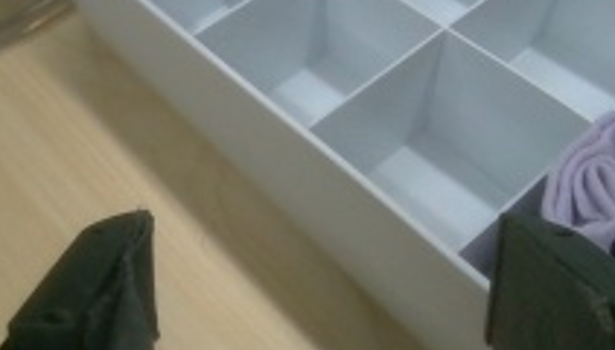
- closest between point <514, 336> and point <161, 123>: point <514, 336>
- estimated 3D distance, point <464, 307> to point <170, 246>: 12.4 cm
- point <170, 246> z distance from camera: 24.5 cm
